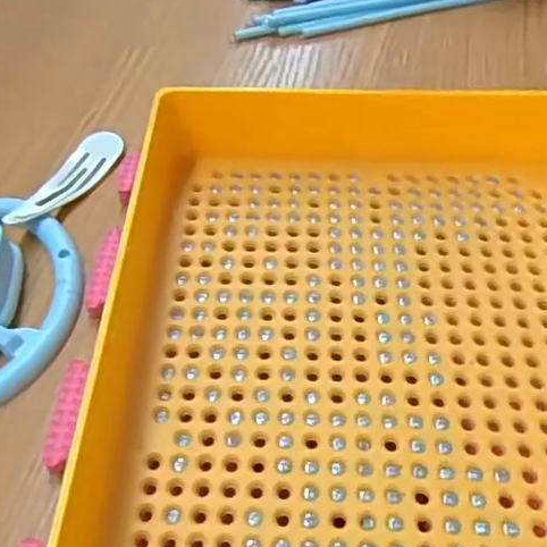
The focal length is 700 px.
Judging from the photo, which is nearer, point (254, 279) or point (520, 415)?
point (520, 415)

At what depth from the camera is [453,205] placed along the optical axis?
9.68 inches

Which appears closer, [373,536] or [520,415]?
[373,536]

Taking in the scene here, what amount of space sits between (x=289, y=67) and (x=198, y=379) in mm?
186

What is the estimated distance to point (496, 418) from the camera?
192 mm

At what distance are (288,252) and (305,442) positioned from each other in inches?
2.69

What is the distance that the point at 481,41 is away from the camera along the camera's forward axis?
0.34 metres

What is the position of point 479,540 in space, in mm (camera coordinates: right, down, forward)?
(50, 66, 171)

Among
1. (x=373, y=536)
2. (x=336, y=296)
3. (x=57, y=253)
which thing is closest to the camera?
(x=373, y=536)

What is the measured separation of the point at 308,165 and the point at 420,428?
0.11 m

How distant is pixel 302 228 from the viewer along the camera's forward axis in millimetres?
239

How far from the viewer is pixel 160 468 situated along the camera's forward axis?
0.607 ft

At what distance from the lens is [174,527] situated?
175mm

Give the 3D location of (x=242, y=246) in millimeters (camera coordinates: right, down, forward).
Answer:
(-10, -9, 234)

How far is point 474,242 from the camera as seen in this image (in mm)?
234

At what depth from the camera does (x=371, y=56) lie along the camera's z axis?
33.8 cm

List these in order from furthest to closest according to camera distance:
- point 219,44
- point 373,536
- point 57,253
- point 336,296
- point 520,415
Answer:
point 219,44 → point 57,253 → point 336,296 → point 520,415 → point 373,536

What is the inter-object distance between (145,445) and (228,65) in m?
0.21

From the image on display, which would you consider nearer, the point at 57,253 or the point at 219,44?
the point at 57,253

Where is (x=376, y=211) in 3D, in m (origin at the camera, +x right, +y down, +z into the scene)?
(0.035, -0.021, 0.244)

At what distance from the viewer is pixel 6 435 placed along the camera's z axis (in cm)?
21.4

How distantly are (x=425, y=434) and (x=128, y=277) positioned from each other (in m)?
0.10

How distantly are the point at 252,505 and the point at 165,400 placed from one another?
0.132 feet
